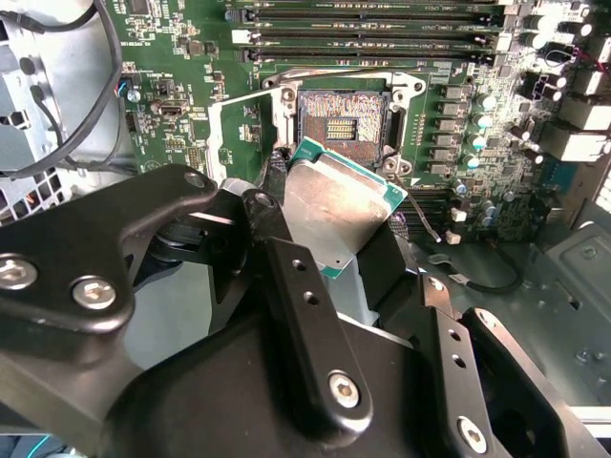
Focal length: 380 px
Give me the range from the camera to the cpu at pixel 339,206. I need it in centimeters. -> 14.2 centimeters from the camera.
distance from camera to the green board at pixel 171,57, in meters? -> Close to 0.229 meters.
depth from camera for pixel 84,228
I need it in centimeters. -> Depth: 7.5 centimeters.
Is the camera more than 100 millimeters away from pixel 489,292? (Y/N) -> Y
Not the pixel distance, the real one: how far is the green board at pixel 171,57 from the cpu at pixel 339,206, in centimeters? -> Best guess: 16.1 centimeters.
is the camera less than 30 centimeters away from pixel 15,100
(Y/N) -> Y
